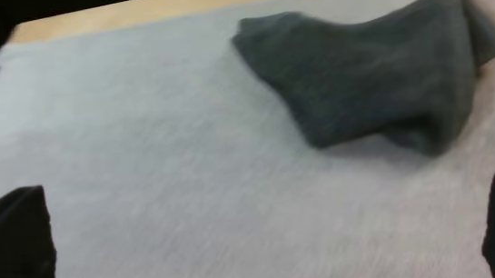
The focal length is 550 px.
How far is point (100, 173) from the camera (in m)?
0.568
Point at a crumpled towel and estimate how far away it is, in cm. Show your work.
Location: (375, 76)
Edges: (280, 98), (493, 58)
Size in pixels = sqrt((493 - 280)**2 + (98 - 58)**2) = 217 px
True size ~ 16.8 cm
Depth = focal length * true size / size in pixels = 550 * 16.8 / 217 = 42.6 cm
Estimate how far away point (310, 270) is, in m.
0.398
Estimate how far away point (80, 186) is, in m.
0.574
